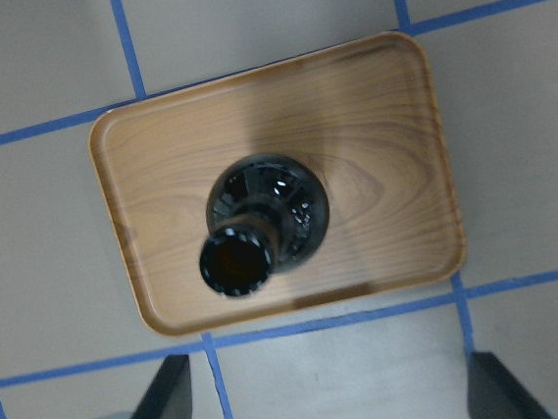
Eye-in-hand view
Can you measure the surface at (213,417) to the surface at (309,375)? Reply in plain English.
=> About 10.8 centimeters, straight-line.
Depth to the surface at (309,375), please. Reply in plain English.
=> The camera is 44.4 centimeters from the surface at (309,375).
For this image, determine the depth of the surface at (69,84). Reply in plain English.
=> I'd say 42.2 centimeters.
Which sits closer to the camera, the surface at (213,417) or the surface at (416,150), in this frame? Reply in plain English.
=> The nearer one is the surface at (416,150).
